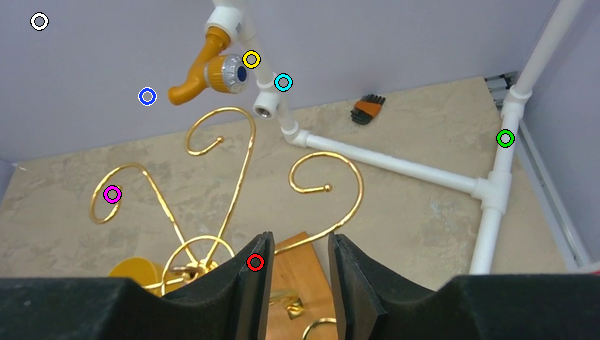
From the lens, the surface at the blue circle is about 24 inches away.
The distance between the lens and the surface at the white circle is 19 inches.
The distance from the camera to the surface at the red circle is 4 inches.
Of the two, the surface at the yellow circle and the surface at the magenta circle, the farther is the surface at the magenta circle.
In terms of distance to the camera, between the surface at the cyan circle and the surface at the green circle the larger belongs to the surface at the cyan circle.
